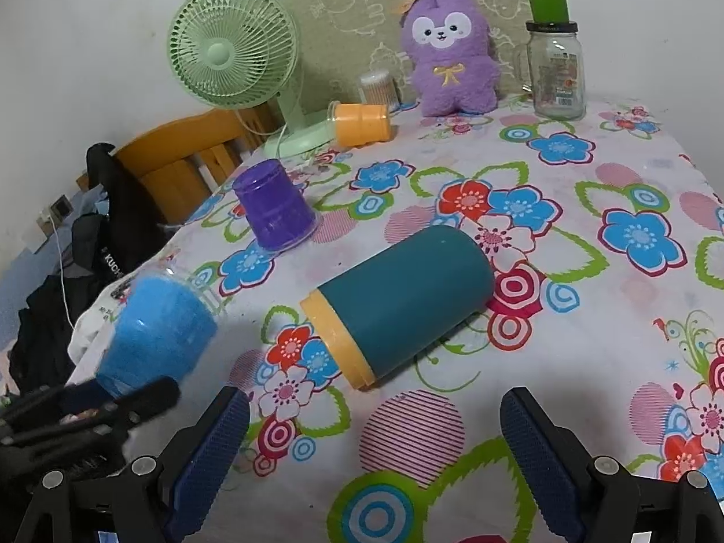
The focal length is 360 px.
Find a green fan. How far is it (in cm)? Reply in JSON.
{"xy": [233, 39], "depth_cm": 37.3}
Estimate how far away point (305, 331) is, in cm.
26.6
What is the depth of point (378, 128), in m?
0.457
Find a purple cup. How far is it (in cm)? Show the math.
Pixel: (282, 219)
Edges: (246, 219), (301, 191)
Size in the image = sqrt((301 - 246)^2 + (219 - 191)^2) = 62 px
Real size: about 5.9 cm
Depth = focal length * real size / size in the image = 360 * 5.9 / 62 = 34.3 cm
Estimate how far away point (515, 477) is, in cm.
15.3
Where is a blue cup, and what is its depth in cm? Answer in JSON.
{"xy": [166, 329], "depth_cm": 19.2}
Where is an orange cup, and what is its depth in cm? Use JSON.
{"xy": [359, 122], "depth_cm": 45.0}
